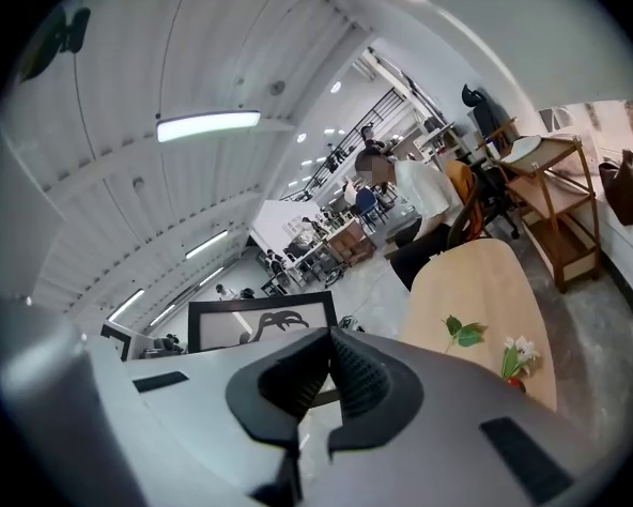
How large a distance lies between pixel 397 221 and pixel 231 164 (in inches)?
124.60

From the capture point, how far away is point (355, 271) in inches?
117.69

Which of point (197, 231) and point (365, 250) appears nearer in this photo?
point (365, 250)

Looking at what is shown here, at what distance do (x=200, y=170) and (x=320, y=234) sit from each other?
3.227m

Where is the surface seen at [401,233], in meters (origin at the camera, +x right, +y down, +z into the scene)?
(0.710, -0.165, 1.247)

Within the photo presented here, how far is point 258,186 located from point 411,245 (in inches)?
154.93

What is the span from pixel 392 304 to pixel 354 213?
7.579ft

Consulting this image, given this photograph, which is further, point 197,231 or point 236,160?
point 197,231

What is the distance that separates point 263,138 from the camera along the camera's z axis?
2510mm

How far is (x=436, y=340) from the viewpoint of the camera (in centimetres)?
43.1

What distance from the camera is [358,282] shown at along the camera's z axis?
246.8 cm

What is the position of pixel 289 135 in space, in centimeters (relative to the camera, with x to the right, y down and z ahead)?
(-53.9, -219.1, 261.5)

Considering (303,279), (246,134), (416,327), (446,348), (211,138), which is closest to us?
(446,348)

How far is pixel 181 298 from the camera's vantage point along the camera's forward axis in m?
4.359

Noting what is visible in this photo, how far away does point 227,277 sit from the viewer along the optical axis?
4856mm

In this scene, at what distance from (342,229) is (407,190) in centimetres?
205.2

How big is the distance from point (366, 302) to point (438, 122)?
5.811 meters

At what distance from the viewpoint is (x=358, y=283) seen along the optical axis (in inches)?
96.45

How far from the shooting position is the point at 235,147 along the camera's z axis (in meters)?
2.247

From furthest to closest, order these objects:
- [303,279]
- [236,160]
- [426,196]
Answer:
[303,279]
[236,160]
[426,196]

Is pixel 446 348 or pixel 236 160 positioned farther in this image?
pixel 236 160

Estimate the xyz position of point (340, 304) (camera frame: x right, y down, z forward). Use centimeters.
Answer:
(35.1, 75.7, 233.6)

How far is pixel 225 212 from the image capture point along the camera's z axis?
375.5 centimetres
